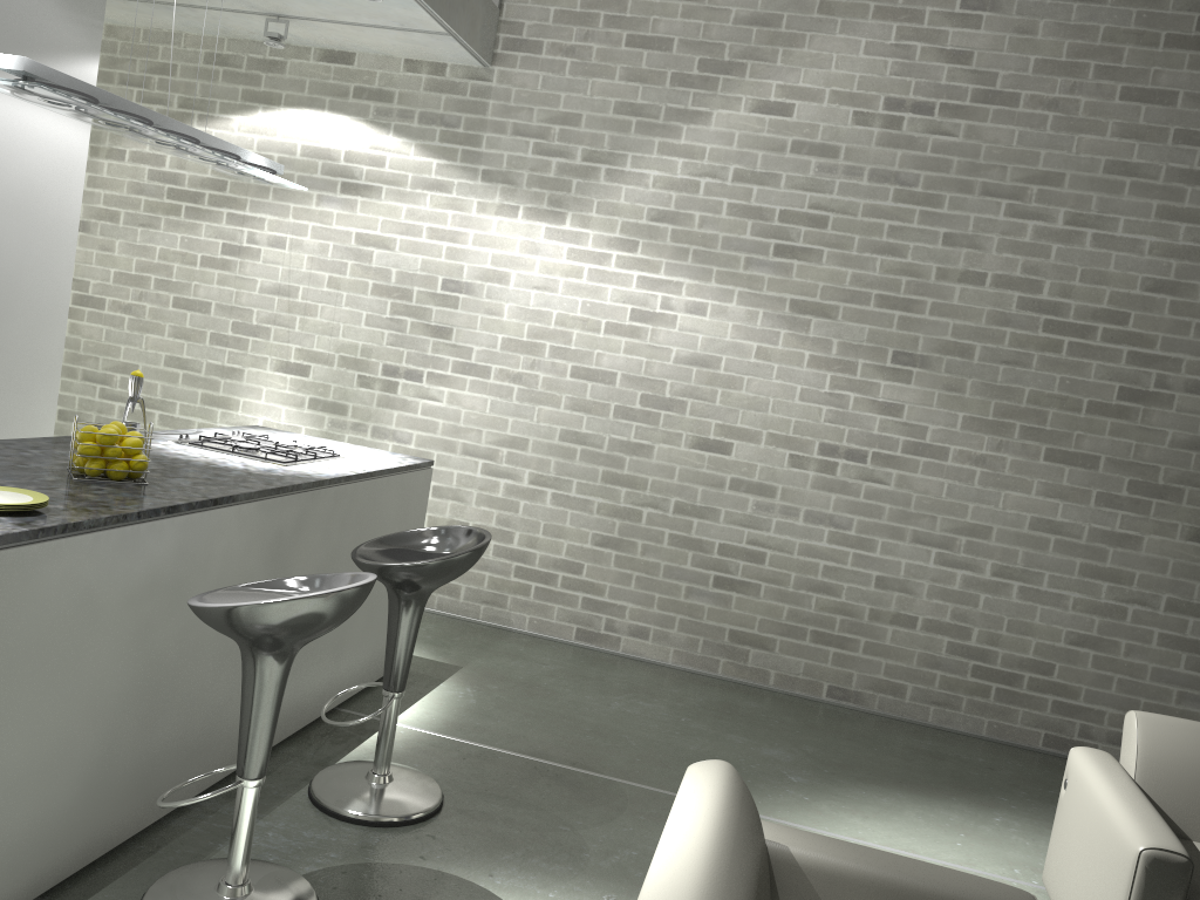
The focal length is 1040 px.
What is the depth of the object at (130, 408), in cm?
351.5
